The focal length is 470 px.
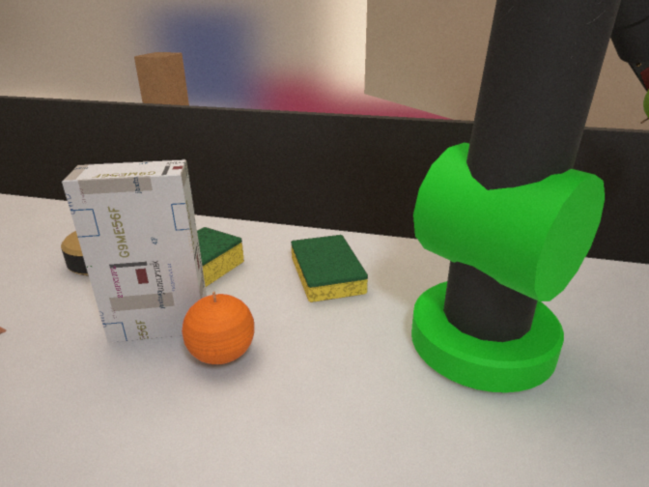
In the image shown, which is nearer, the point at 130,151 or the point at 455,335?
the point at 455,335

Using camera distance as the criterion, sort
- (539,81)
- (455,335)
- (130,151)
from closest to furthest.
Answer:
(539,81) → (455,335) → (130,151)

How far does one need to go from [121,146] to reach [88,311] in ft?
1.932

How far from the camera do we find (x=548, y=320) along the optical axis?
434 mm

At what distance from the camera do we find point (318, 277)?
519 mm

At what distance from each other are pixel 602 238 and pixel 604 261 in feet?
0.888

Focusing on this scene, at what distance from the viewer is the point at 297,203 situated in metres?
0.954

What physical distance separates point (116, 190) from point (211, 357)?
0.533 feet

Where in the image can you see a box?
[138, 244]

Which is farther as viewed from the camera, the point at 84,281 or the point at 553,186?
the point at 84,281

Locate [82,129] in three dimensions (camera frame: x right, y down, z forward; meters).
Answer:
(-0.516, -0.241, 1.005)

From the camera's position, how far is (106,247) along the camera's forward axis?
0.418 metres

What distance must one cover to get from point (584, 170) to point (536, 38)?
0.565 metres

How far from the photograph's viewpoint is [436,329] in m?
0.424

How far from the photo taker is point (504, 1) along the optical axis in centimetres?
32.0

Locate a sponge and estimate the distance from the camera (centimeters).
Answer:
[328,268], 53.8 centimeters

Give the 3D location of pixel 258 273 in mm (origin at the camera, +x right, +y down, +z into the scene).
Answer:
(-81, 38, 578)

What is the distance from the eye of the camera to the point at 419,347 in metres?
0.436

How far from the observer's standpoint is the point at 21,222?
28.09 inches
